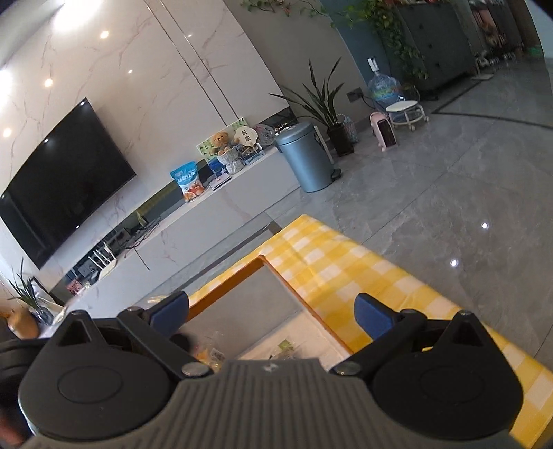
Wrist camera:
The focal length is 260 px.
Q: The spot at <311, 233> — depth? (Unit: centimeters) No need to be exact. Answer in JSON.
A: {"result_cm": 48}
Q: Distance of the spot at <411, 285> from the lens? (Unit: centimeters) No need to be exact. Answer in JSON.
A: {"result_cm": 28}
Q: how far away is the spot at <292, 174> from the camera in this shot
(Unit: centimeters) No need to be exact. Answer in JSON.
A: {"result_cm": 165}
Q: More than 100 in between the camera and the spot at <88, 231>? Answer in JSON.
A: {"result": false}
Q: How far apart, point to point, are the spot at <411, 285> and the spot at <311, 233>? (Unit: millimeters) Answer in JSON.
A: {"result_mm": 231}
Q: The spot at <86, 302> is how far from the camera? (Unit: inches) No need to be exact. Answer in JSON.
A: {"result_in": 59}
